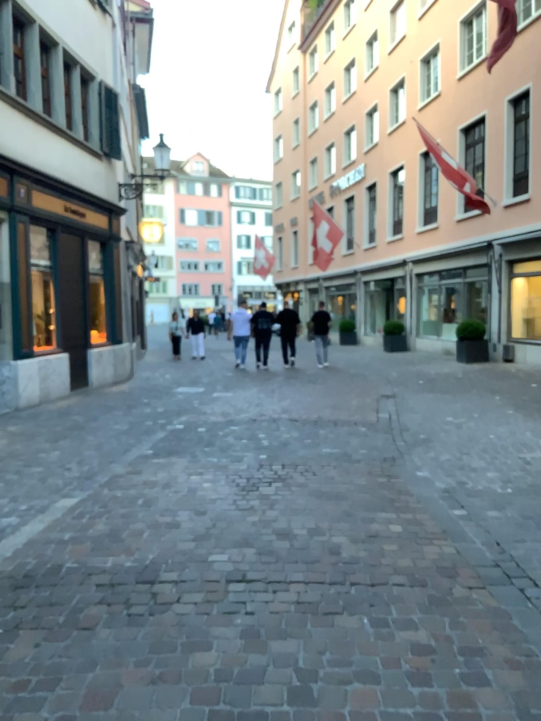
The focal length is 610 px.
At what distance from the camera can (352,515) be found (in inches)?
156

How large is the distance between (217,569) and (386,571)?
2.84 ft

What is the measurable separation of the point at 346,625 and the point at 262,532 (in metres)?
1.15

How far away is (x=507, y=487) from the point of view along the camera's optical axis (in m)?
4.54

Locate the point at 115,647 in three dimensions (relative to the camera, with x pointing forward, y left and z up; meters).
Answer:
(2.39, 0.61, -1.17)

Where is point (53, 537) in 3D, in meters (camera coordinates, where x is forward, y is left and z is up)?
(3.66, 1.30, -1.12)

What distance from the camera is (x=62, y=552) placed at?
3434mm

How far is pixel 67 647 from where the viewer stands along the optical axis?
241 centimetres

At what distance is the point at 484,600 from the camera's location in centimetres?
284

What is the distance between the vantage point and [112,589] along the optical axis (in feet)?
9.61

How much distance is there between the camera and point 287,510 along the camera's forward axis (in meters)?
4.06

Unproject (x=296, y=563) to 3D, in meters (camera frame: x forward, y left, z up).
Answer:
(3.19, -0.14, -1.11)

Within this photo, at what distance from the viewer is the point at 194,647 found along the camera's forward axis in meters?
2.38

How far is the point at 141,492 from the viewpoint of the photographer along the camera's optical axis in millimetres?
4461

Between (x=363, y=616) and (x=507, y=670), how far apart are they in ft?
1.98
